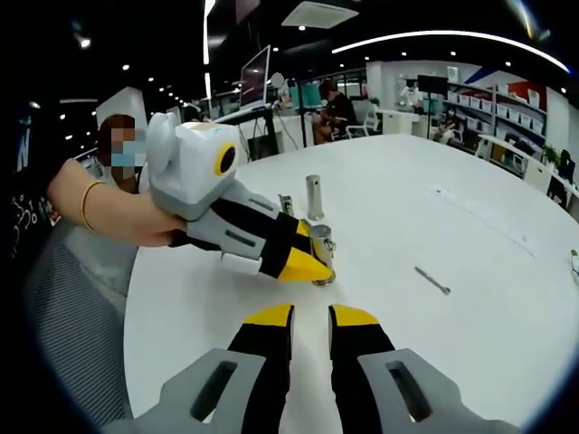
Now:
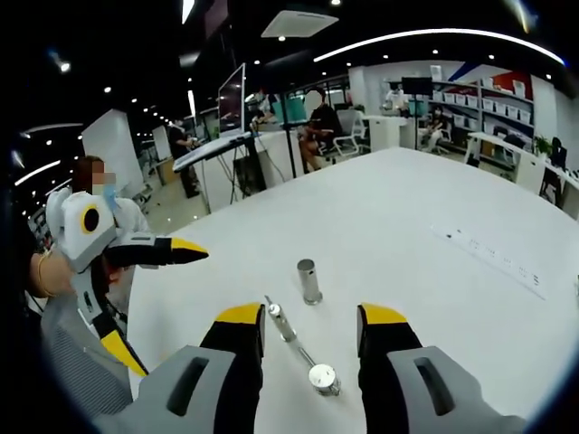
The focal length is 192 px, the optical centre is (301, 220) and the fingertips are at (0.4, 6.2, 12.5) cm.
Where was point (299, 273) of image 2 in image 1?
[306, 190]
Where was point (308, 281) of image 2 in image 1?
[314, 199]
